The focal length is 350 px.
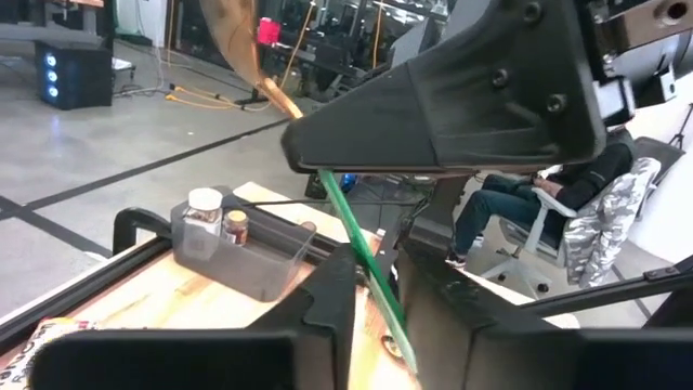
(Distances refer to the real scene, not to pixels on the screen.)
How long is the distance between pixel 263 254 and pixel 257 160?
273.7 centimetres

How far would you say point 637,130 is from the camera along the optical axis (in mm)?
3659

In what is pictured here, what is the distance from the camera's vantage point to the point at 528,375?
0.140 ft

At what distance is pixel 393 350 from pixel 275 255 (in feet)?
0.816

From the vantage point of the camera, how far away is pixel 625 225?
65.00 inches

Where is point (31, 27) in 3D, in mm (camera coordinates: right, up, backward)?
(-2582, 1391, -2830)

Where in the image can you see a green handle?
[363,244]

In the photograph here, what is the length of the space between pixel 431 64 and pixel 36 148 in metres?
3.103

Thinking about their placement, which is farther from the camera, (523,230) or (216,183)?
(216,183)

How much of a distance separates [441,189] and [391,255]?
20.7 centimetres

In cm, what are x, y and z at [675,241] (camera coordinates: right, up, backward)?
(353.5, -46.2, -374.9)

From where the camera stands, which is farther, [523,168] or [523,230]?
[523,230]

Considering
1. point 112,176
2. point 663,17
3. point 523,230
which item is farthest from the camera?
point 112,176

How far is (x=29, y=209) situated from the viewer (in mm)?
1803

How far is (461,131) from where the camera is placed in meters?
0.098

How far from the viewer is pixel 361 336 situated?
1.659ft

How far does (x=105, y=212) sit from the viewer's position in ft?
6.425

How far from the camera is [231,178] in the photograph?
2.774 metres
